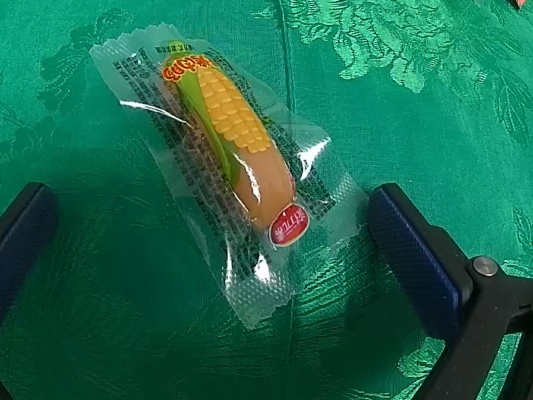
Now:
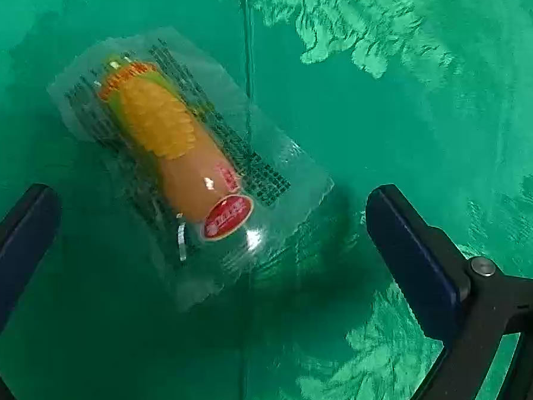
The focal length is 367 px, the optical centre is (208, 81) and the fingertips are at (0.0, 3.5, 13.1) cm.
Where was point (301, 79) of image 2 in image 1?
[341, 94]
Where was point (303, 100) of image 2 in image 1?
[343, 114]
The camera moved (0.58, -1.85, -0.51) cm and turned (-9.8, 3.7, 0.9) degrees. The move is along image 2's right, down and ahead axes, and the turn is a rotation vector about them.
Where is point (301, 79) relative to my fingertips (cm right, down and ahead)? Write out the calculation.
Same point in image 1: (341, 94)
Lens distortion: small
Corrected for the turn = (341, 94) rotated by (9.8, -3.7, -0.9) degrees = (315, 29)
Disparity in y = 29 − 79 = -50 px
Pixels from centre = 29 − 81 = -52 px
Depth = (focal length × move down − pixels from centre × move ahead) / disparity = (367 × (-1.85) − (-52) × (-0.51)) / (-50) = (-678.95 − 26.52) / (-50) = -705.47 / (-50) = 14.1 cm
Right of the camera = (x − centre x) × depth / focal length = (301 − 208) × 14.1 / 367 = 3.6 cm
Down from the camera = (y − centre y) × depth / focal length = (79 − 81) × 14.1 / 367 = -0.1 cm
From the fingertips = (right, down, depth) − fingertips = (3.6, -0.1, 14.1) − (0.0, 3.5, 13.1) = (3.6, -3.6, 1.0) cm
Is that point where the fingertips would close? no
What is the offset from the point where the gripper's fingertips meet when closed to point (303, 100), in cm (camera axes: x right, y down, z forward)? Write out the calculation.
Same point in image 1: (343, 114)
Lens distortion: small
Corrected for the turn = (343, 114) rotated by (9.8, -3.7, -0.9) degrees = (317, 49)
Disparity in y = 49 − 100 = -51 px
Pixels from centre = 49 − 81 = -32 px
Depth = (focal length × move down − pixels from centre × move ahead) / disparity = (367 × (-1.85) − (-32) × (-0.51)) / (-51) = (-678.95 − 16.32) / (-51) = -695.27 / (-51) = 13.6 cm
Right of the camera = (x − centre x) × depth / focal length = (303 − 208) × 13.6 / 367 = 3.5 cm
Down from the camera = (y − centre y) × depth / focal length = (100 − 81) × 13.6 / 367 = 0.7 cm
From the fingertips = (right, down, depth) − fingertips = (3.5, 0.7, 13.6) − (0.0, 3.5, 13.1) = (3.5, -2.8, 0.5) cm
Is that point where the fingertips would close? no
